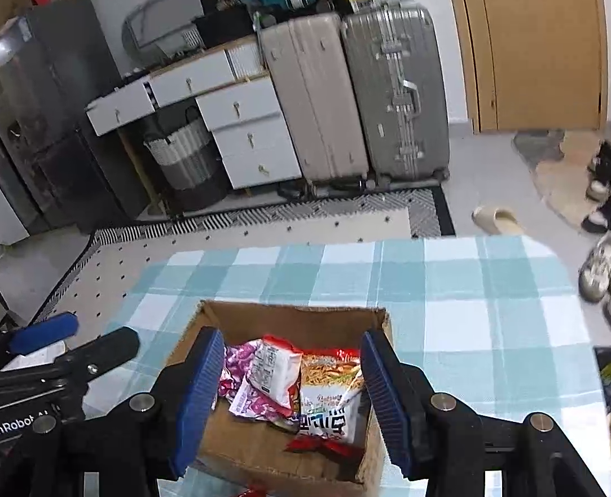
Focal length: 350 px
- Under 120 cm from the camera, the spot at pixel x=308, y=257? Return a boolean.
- true
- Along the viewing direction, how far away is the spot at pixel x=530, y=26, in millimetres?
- 1318 mm
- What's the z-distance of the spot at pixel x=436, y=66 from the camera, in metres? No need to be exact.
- 1.18 m
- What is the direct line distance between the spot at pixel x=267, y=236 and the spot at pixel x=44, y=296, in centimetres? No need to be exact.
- 142 cm
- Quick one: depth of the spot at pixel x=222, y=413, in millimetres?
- 353 mm
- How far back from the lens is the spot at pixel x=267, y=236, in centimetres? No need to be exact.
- 145 cm
